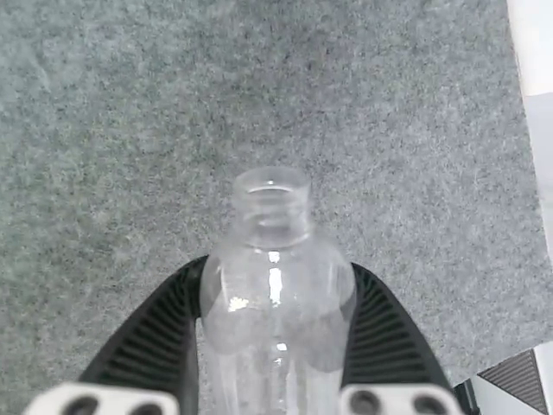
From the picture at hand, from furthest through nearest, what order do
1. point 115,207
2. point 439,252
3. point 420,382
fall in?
point 439,252 > point 115,207 > point 420,382

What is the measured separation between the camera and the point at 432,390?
7.8cm

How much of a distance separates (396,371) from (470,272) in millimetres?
252

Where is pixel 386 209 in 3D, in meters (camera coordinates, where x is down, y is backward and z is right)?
(0.001, -0.280, 0.073)

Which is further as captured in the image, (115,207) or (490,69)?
(490,69)

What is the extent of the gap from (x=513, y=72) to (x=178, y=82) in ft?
0.839

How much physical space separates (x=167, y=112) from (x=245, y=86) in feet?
0.167

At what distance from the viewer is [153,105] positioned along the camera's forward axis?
22.7 centimetres

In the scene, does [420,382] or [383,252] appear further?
[383,252]

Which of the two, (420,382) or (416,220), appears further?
(416,220)

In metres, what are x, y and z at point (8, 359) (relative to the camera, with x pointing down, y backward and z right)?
(0.083, -0.213, -0.152)

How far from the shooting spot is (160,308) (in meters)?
0.103

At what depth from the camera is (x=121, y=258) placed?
0.227m

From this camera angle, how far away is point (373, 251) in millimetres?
279

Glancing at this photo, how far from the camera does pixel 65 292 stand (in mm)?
219

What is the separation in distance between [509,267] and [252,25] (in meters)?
0.269

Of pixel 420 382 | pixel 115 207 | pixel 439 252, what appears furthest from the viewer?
pixel 439 252

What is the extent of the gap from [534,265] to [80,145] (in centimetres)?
34.8

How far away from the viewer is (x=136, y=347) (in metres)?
0.089

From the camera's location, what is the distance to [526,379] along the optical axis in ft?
2.979

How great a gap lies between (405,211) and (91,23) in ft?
0.759

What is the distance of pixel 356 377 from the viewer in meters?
0.085

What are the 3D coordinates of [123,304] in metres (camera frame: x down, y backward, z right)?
(0.057, -0.229, -0.095)
